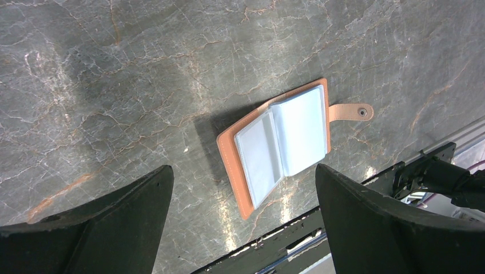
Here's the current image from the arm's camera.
To bring the tool in line with the brown card holder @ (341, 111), nudge it right.
The brown card holder appears at a camera distance of 31.0 cm.
